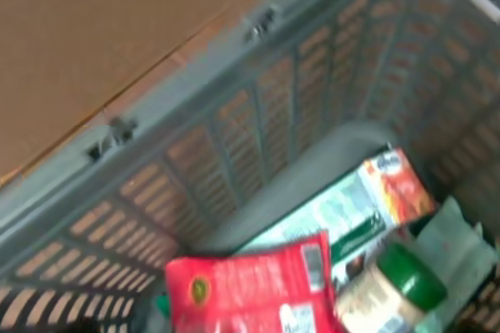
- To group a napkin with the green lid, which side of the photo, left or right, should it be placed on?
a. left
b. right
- b
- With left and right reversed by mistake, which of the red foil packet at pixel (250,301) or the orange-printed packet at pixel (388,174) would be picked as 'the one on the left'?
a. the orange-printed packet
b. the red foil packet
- a
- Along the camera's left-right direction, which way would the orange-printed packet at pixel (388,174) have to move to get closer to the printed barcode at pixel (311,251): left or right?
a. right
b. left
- b
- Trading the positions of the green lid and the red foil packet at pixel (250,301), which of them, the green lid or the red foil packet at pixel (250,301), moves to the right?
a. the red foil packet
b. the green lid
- a
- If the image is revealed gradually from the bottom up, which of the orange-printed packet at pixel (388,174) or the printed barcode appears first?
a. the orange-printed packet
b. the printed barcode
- b
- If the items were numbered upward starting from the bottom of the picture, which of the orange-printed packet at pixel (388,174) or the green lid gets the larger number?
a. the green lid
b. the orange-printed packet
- b
